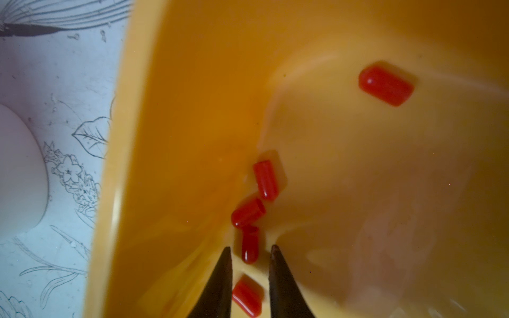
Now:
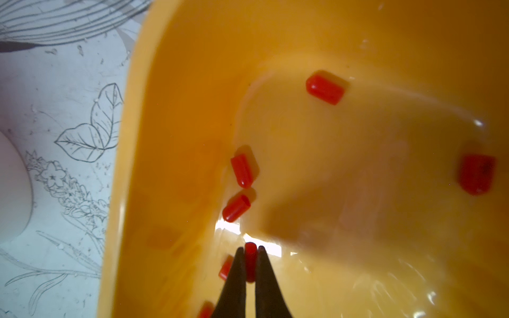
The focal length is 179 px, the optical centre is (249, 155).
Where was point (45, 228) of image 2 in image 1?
[59, 223]
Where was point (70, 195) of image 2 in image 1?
[84, 193]
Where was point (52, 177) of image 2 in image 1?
[68, 172]
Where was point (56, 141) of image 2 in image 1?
[74, 134]
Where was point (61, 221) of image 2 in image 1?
[74, 218]
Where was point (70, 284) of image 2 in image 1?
[80, 284]
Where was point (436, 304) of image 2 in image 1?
out of view
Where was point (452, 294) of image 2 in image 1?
out of view
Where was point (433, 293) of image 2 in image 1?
out of view
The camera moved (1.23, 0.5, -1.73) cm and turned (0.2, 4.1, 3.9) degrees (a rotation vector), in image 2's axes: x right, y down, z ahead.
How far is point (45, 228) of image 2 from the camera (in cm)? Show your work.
Same point in image 1: (59, 223)
Lens distortion: small, but non-square pixels can throw off triangulation
Depth by eye: about 14.4 cm
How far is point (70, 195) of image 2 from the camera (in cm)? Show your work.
Same point in image 1: (84, 193)
Lens distortion: small
With the camera's turn undone = (84, 193) rotated by (-0.2, -4.1, -3.9) degrees = (62, 209)
Disparity in y = 209 - 195 = 14 px
Pixels from centre = 209 - 155 = 54 px
Depth = (focal length * move down - pixels from centre * move ahead) / disparity = (179 * 0.5 - 54 * (-1.73)) / 14 = (89.5 - (-93.42)) / 14 = 182.92 / 14 = 13.1 cm
